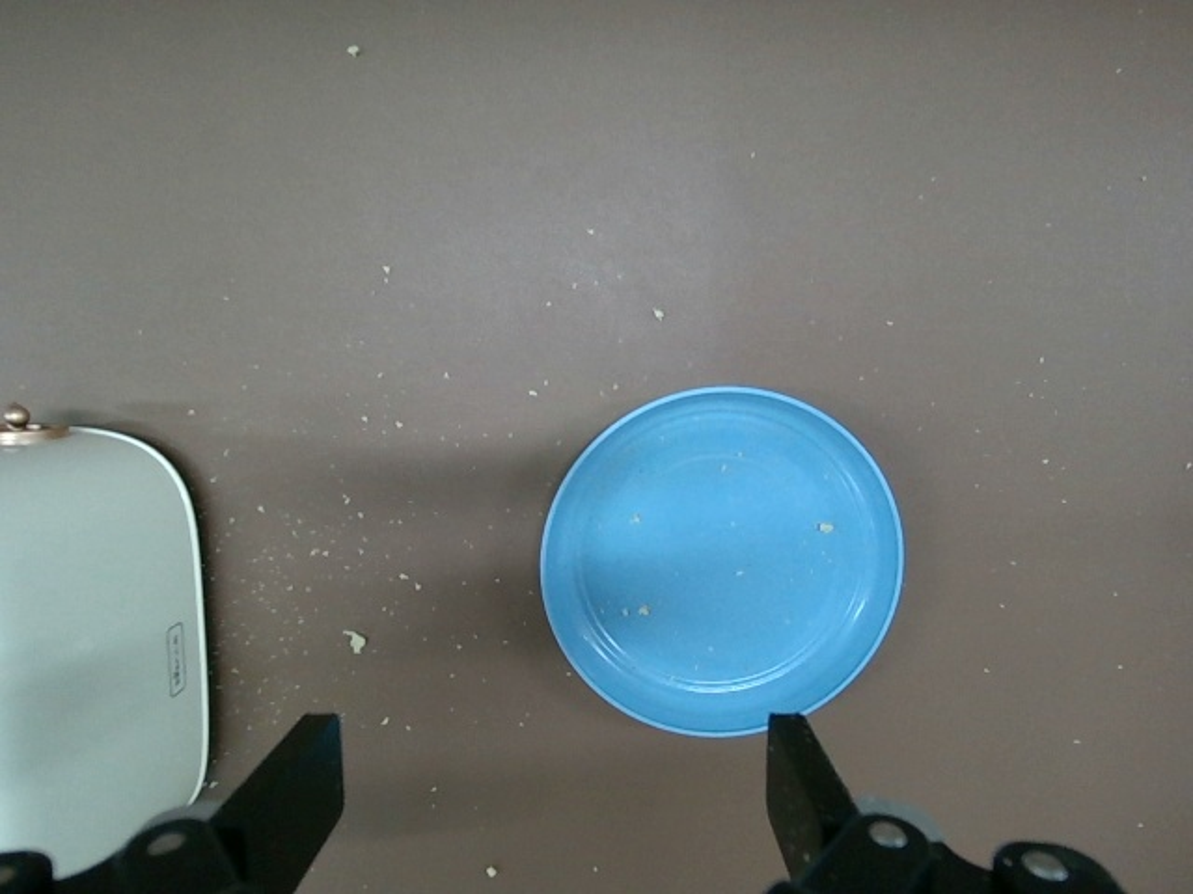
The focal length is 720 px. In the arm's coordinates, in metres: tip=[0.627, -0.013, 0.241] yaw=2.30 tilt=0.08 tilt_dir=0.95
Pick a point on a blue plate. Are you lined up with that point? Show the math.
Blue plate: at (722, 539)
Where the gripper would land: (576, 498)
Error right in the picture ~ 0.082 m
Error up in the picture ~ -0.029 m
Picture right, in the arm's axes = (cos(yaw), sin(yaw)) = (cos(2.30), sin(2.30)) = (-0.666, 0.746)
Picture up, in the arm's axes = (-sin(yaw), cos(yaw)) = (-0.746, -0.666)
Move = error right * picture right + error up * picture up = 0.082 * (-0.666, 0.746) + (-0.029) * (-0.746, -0.666) = (-0.033, 0.080) m
Goal = tip + move = (0.627, -0.013) + (-0.033, 0.080) = (0.594, 0.067) m
Distance to move = sqrt((-0.033)**2 + 0.080**2) = 0.087 m
Lined up (within 0.02 m)? 0.087 >= 0.02, so no
